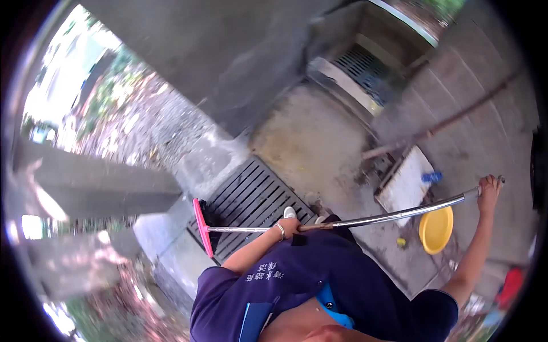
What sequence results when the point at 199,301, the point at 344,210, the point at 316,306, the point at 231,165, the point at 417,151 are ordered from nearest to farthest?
the point at 316,306 < the point at 199,301 < the point at 417,151 < the point at 344,210 < the point at 231,165

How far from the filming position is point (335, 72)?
1.175m

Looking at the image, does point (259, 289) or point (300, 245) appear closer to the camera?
point (259, 289)

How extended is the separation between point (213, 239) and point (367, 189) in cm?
122.4

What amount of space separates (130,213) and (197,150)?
3.142ft

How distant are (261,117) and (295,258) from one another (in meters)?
1.204

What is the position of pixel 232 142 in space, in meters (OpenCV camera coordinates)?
(-0.387, -0.251, 1.506)

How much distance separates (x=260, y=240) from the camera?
1.622 feet

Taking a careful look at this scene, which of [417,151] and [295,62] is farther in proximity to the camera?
[295,62]

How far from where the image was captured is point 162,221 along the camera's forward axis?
1405mm

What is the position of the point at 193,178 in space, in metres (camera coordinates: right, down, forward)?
(-0.753, 0.065, 1.476)

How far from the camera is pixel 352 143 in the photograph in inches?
53.90

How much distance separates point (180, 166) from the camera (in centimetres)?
151.6

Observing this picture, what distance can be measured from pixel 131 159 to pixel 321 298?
2620 millimetres

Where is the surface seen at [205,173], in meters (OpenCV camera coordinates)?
(-0.633, 0.026, 1.480)

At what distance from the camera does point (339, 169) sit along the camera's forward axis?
136.2 centimetres

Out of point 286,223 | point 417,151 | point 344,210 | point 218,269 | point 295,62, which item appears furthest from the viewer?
point 344,210

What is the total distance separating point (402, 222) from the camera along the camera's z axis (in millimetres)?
842

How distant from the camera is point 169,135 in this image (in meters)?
1.714

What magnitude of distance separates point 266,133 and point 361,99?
83.0cm

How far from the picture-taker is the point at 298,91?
144.3 cm

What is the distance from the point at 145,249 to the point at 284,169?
177.9 centimetres

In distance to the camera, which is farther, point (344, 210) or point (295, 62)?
point (344, 210)
